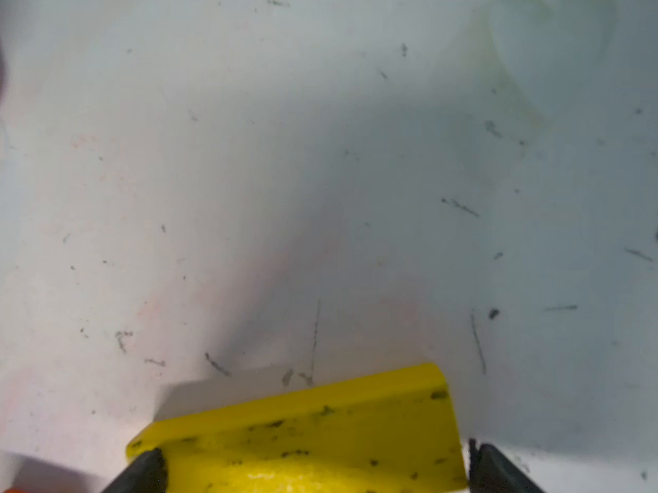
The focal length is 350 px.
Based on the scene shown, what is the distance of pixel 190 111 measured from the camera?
0.346ft

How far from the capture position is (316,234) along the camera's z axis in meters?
0.106

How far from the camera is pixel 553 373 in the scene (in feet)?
0.350

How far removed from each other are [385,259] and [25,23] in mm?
127

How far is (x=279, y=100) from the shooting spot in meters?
0.105

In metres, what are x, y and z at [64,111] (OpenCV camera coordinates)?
(-0.081, -0.039, 0.105)

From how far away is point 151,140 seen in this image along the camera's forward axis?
0.347ft

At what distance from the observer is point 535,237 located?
10.6 cm

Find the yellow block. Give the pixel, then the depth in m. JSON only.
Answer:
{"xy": [308, 458], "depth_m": 0.090}

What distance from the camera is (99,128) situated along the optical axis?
0.346 ft

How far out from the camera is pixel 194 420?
0.097m

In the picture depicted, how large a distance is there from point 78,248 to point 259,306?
6.0 cm

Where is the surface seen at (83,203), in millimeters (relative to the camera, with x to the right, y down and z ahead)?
(-77, -12, 106)

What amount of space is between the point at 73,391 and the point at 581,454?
0.519 ft

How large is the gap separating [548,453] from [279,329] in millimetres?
87
